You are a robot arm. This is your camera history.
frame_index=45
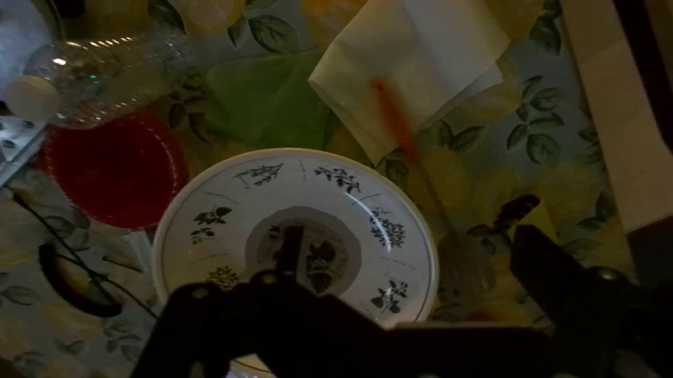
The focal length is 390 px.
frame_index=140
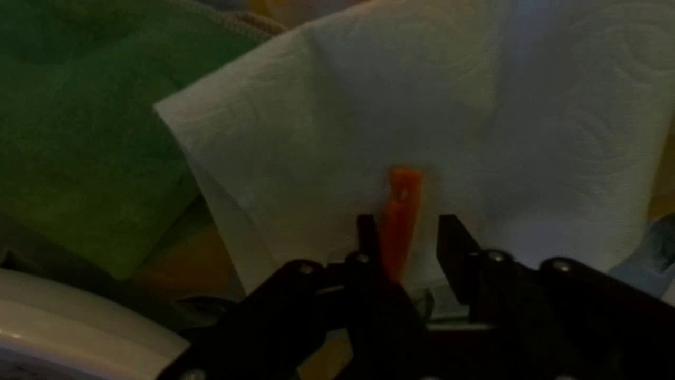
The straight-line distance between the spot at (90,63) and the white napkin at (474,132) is 13.5 centimeters.
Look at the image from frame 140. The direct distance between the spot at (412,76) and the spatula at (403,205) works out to 5.0 centimeters.
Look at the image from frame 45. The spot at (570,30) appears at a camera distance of 39.4 centimeters.
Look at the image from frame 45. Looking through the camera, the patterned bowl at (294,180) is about 43.5 centimeters away.
